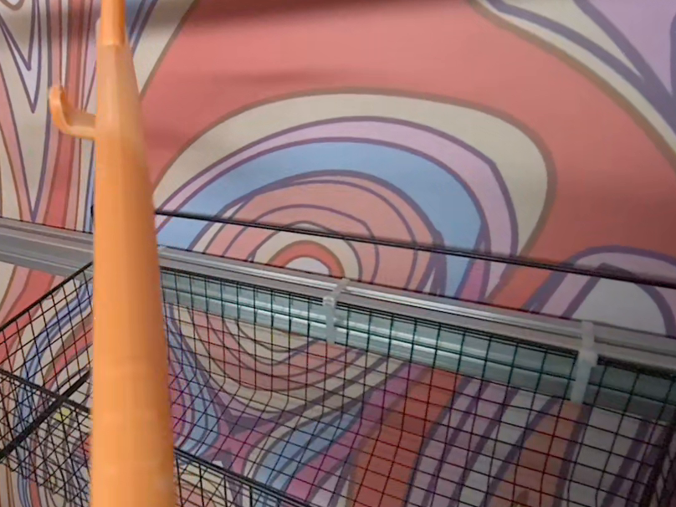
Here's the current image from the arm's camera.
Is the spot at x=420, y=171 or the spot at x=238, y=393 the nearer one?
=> spot at x=420, y=171
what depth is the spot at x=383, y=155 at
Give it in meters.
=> 0.398
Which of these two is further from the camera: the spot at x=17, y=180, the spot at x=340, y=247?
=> spot at x=17, y=180
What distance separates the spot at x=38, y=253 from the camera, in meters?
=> 0.464
